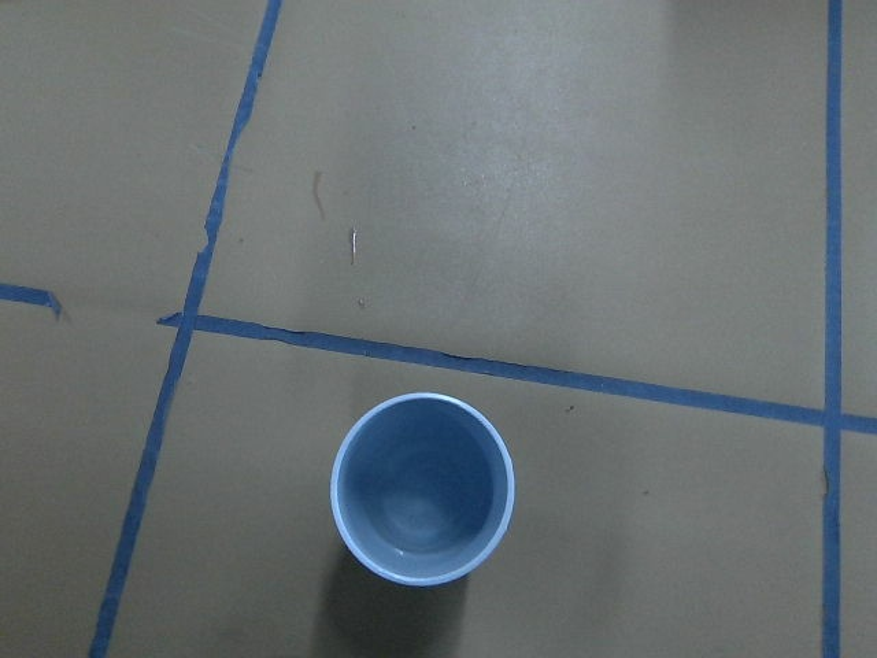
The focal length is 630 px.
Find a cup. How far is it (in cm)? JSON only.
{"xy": [421, 487], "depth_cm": 36.1}
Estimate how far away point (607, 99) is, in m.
0.436
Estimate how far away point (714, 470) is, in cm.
37.4
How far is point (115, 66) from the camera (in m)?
0.436
